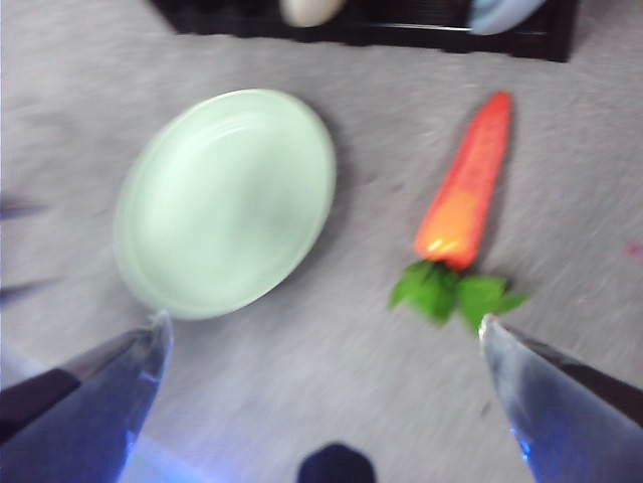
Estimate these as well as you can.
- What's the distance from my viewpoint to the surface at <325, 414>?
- That's 31.7 cm.
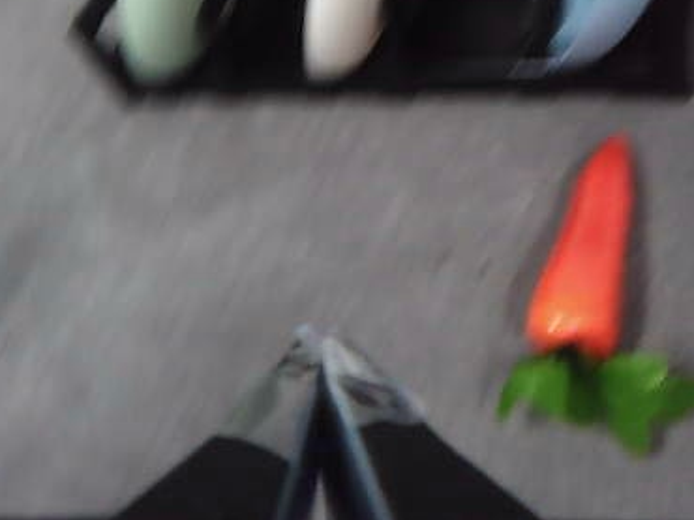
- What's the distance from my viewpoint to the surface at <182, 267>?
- That's 51.2 cm.
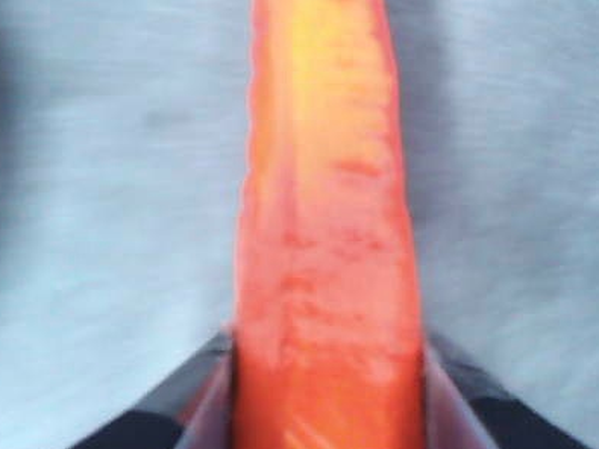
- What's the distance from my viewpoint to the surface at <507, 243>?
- That's 16.1 cm.
